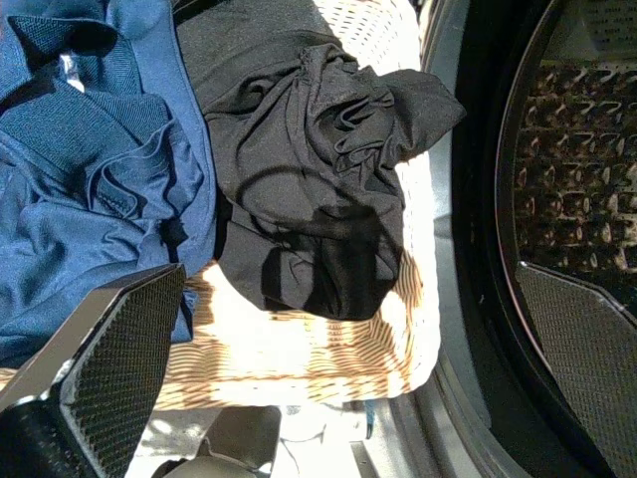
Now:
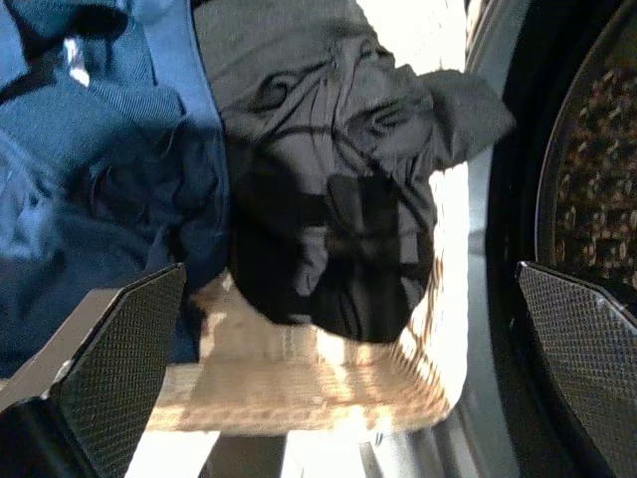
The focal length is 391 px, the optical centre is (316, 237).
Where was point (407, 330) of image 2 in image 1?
[384, 306]
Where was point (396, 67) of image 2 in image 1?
[359, 69]
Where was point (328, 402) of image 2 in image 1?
[316, 376]
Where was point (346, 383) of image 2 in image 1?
[331, 359]
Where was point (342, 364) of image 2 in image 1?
[326, 344]
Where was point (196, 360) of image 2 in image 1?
[190, 341]
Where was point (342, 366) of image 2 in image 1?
[326, 346]
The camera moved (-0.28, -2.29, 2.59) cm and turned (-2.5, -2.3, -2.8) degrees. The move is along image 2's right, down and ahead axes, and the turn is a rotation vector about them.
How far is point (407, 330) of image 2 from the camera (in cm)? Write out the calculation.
In image 1: (384, 306)
Lens distortion: small
With the camera's turn undone = (384, 306) rotated by (2.5, 2.3, 2.8) degrees = (397, 293)
Shift in y = 293 − 330 = -37 px
Pixels from centre = 293 − 237 = 56 px
Depth = (focal length × move down − pixels from centre × move ahead) / shift = (391 × (-2.29) − 56 × 2.59) / (-37) = (-895.39 − 145.04) / (-37) = -1040.43 / (-37) = 28.1 cm
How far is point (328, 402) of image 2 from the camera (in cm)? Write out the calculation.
In image 1: (316, 376)
Lens distortion: small
With the camera's turn undone = (316, 376) rotated by (2.5, 2.3, 2.8) degrees = (325, 357)
Shift in y = 357 − 402 = -45 px
Pixels from centre = 357 − 237 = 120 px
Depth = (focal length × move down − pixels from centre × move ahead) / shift = (391 × (-2.29) − 120 × 2.59) / (-45) = (-895.39 − 310.8) / (-45) = -1206.19 / (-45) = 26.8 cm
